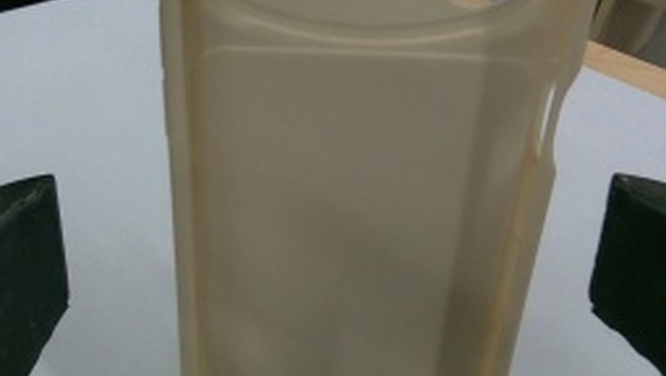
What's the front-to-back distance from pixel column 278, row 40 to pixel column 327, row 306, relative to the camera? Tell me briefly.

About 1.1 inches further away.

is pixel column 374, row 95 further away than 2.2 inches from cam
(Y/N)

Y

Tell me the distance from the viewpoint to pixel column 275, row 340. Tell me briefly.

The camera is 5.8 inches from pixel column 275, row 340.

